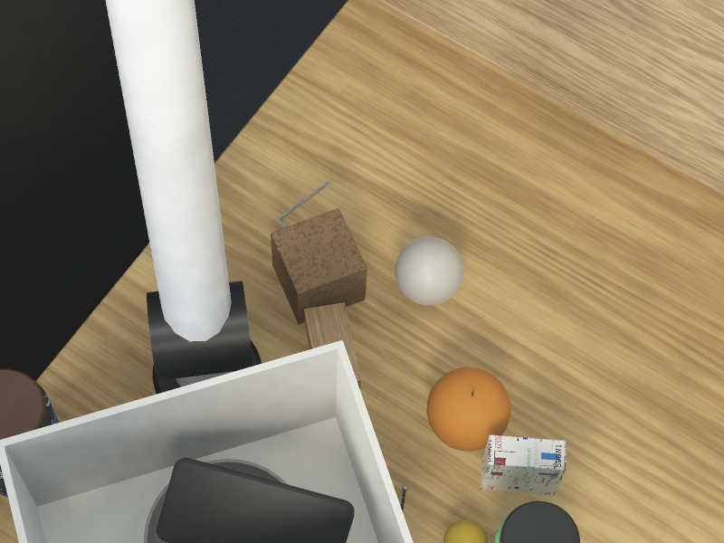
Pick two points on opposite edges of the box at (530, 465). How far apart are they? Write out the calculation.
Actual size ≈ 7.6 cm
Edges: (481, 461), (564, 468)
Apparent size = √((564 - 481)² + (468 - 461)²) = 83 px
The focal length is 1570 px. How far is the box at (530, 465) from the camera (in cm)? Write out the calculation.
Distance from the camera = focal length · actual size / apparent size = 1570 · 7.6 / 83 = 143.8 cm
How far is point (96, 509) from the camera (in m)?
1.44
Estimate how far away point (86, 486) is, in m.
1.43
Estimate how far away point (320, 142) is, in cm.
161.4
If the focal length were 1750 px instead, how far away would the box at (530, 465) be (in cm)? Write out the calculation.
Distance from the camera = focal length · actual size / apparent size = 1750 · 7.6 / 83 = 160.2 cm
